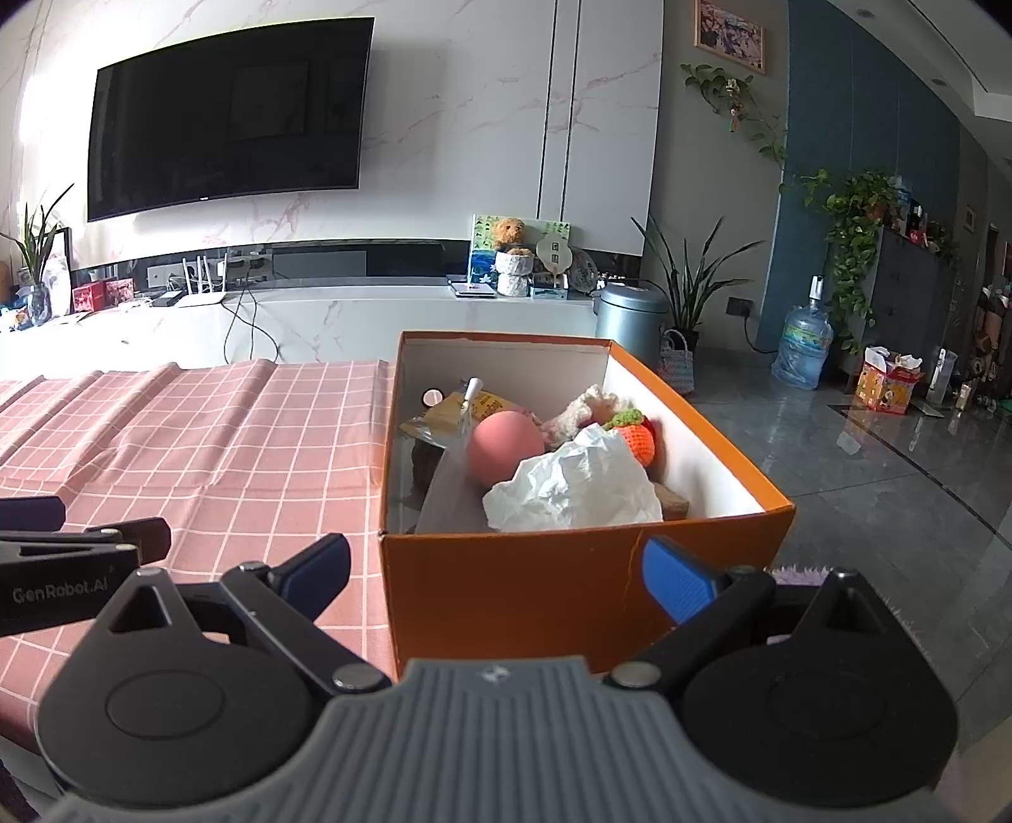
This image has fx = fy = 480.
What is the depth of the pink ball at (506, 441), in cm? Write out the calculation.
True size ~ 5.1 cm
Opposite edges: (470, 470), (532, 421)
Apparent size = sqrt((532 - 470)**2 + (470 - 421)**2) = 79 px
Depth = focal length * true size / apparent size = 480 * 5.1 / 79 = 31.0 cm
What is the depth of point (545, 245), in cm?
173.9
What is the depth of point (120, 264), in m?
1.456
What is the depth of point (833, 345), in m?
2.127
